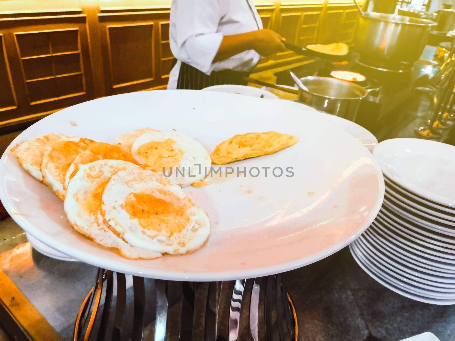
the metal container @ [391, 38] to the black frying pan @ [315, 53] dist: 0.42 metres
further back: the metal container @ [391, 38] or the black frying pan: the metal container
